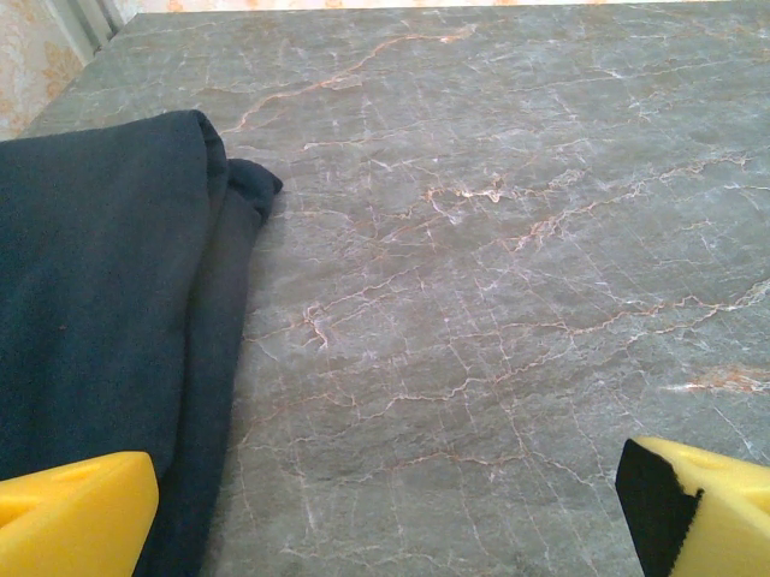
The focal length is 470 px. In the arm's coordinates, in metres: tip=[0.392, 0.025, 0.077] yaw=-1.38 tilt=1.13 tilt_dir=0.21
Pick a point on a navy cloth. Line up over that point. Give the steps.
Navy cloth: at (129, 221)
Where the gripper would land: (395, 535)
Gap right in the picture ≈ -0.097 m
Gap up in the picture ≈ 0.099 m
Picture right, in the arm's axes = (cos(yaw), sin(yaw)) = (cos(-1.38), sin(-1.38)) = (0.190, -0.982)
Picture up, in the arm's axes = (-sin(yaw), cos(yaw)) = (0.982, 0.190)
Move = gap right × picture right + gap up × picture up = -0.097 × (0.190, -0.982) + 0.099 × (0.982, 0.190) = (0.079, 0.114) m
Goal = tip + move = (0.392, 0.025) + (0.079, 0.114) = (0.471, 0.139) m
Length of the move = √(0.079² + 0.114²) = 0.139 m
Already lined up (within 0.02 m)? 0.139 ≥ 0.02, so no
